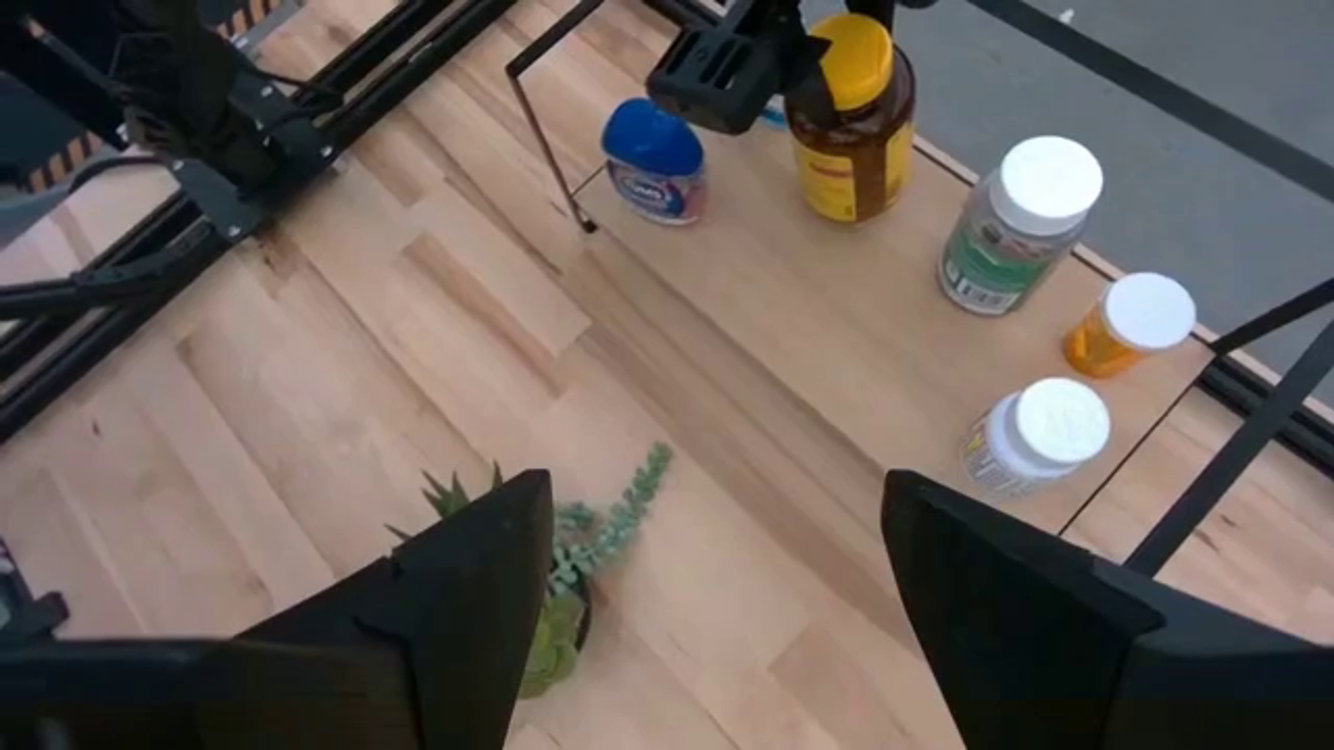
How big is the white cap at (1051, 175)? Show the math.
Physical size ~ 5.3 cm
Edges: (1022, 230), (1071, 141)
Apparent size = sqrt((1071 - 1022)**2 + (230 - 141)**2) = 102 px
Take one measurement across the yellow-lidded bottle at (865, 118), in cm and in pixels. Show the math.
Physical size ~ 7.0 cm
Edges: (786, 113), (911, 121)
Apparent size = sqrt((911 - 786)**2 + (121 - 113)**2) = 125 px
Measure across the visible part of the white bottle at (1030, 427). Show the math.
Physical size ~ 4.9 cm
Edges: (1014, 394), (1056, 478)
Apparent size = sqrt((1056 - 1014)**2 + (478 - 394)**2) = 94 px
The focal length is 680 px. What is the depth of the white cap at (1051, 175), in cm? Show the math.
Depth = focal length * physical size / apparent size = 680 * 5.3 / 102 = 35.3 cm
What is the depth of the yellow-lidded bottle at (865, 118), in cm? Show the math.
Depth = focal length * physical size / apparent size = 680 * 7.0 / 125 = 38.1 cm
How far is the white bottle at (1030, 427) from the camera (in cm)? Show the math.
Depth = focal length * physical size / apparent size = 680 * 4.9 / 94 = 35.4 cm
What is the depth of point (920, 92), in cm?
148.1
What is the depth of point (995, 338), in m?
0.443
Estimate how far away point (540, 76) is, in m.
0.626
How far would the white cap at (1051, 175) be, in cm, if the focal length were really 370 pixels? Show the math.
Depth = focal length * physical size / apparent size = 370 * 5.3 / 102 = 19.2 cm
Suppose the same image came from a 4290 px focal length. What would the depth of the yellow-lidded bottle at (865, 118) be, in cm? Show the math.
Depth = focal length * physical size / apparent size = 4290 * 7.0 / 125 = 240.2 cm
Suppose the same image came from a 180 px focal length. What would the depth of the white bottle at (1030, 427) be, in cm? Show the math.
Depth = focal length * physical size / apparent size = 180 * 4.9 / 94 = 9.4 cm
